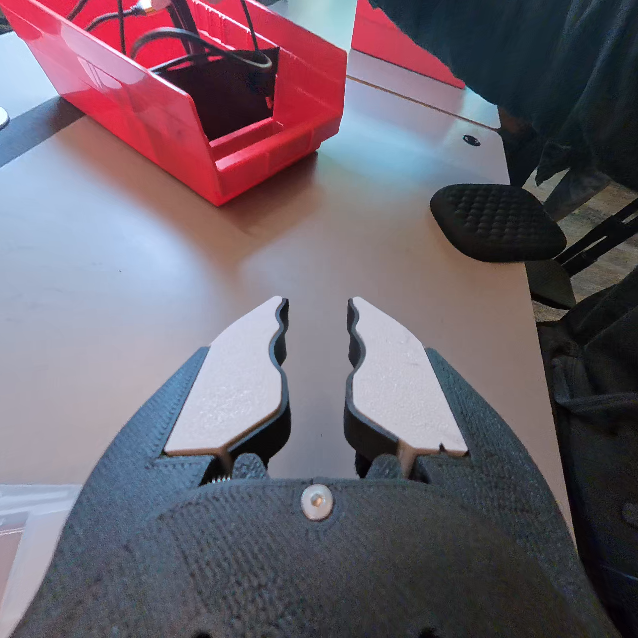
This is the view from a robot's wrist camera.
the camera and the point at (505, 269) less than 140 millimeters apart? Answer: no
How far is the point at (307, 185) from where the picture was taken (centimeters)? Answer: Looks like 33.3 centimeters.
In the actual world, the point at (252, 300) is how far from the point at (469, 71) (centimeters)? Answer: They're about 36.2 centimeters apart.
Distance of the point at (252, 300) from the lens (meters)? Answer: Estimated at 0.239 meters.
